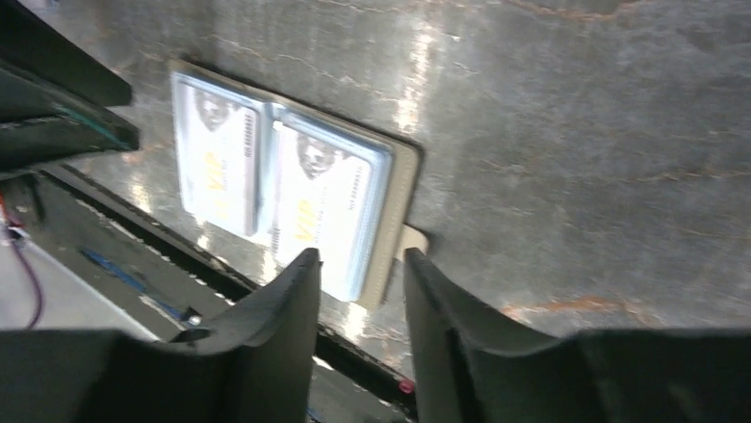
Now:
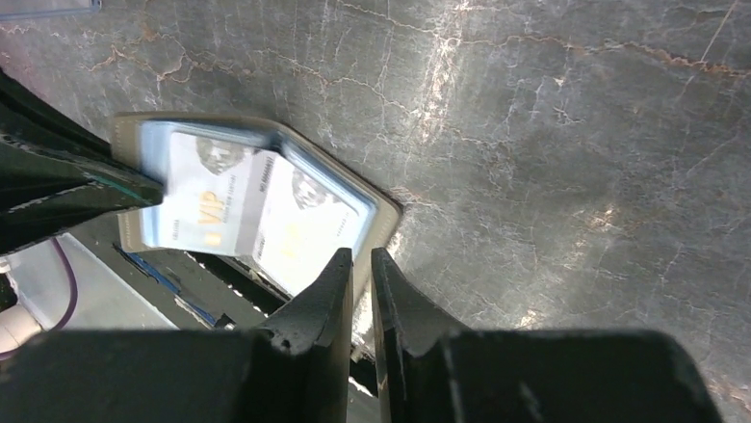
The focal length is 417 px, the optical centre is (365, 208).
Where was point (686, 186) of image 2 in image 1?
[565, 120]
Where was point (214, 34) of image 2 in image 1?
[163, 25]
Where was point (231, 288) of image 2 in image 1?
[195, 278]
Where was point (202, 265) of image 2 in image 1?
[167, 258]
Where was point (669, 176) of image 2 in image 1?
[552, 113]
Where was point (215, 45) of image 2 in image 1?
[164, 36]
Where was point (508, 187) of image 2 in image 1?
[426, 140]
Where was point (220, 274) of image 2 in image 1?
[185, 265]
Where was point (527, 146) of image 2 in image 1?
[437, 100]
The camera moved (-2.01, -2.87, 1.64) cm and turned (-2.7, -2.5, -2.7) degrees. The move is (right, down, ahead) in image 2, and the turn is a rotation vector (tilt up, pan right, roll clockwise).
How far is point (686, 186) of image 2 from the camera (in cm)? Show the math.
Same point in image 1: (565, 120)
Lens distortion: small
Corrected for the turn = (565, 120) rotated by (2.7, 2.5, 2.7) degrees = (595, 107)
Shift in x = 595 - 686 = -91 px
Pixels from centre = 595 - 365 = 230 px
Depth = (focal length · move right - pixels from centre · move ahead) / shift = (417 · (-2.01) - 230 · 1.64) / (-91) = (-838.17 - 377.2) / (-91) = -1215.37 / (-91) = 13.4 cm
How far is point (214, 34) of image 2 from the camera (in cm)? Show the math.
Same point in image 1: (163, 25)
Lens distortion: small
Corrected for the turn = (163, 25) rotated by (2.7, 2.5, 2.7) degrees = (190, -4)
Shift in y = -4 - 34 = -38 px
Pixels from centre = -4 - 208 = -212 px
Depth = (focal length · move down - pixels from centre · move ahead) / shift = (417 · (-2.87) - (-212) · 1.64) / (-38) = (-1196.79 - (-347.68)) / (-38) = -849.11 / (-38) = 22.3 cm
